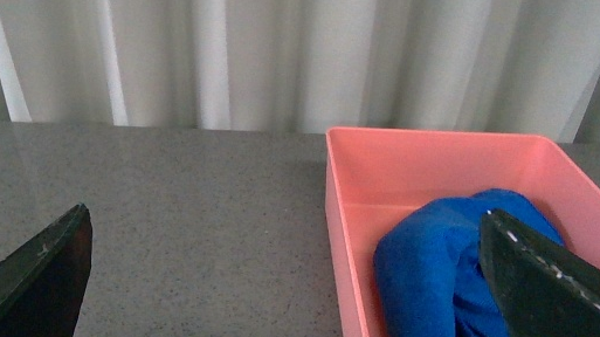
Input: Is the blue towel near (436, 287) left or right of the robot hand?
Output: right
Input: The blue towel near (436, 287) — how far ahead of the fingertips along the approach axis (inches)? Number only.
Output: 6.5
Input: Give the vertical distance between the gripper's pointing direction and the blue towel near (436, 287) in the hand-mounted camera view. Give it in inches. Number only. Positive means up.
Output: -8.7
